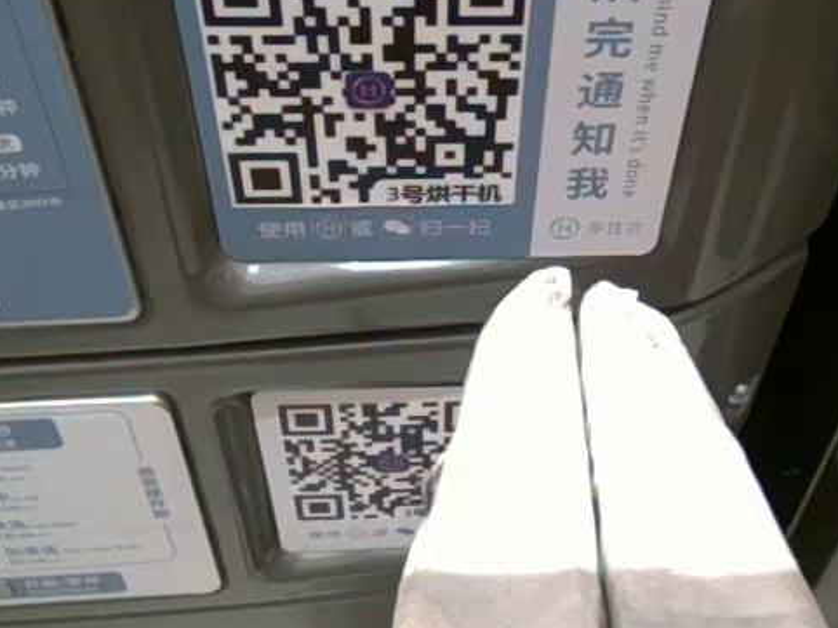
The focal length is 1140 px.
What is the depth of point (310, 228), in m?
0.26
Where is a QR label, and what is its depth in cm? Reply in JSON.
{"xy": [365, 44], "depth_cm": 22.5}
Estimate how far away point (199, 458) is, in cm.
32.2
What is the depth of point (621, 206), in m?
0.27
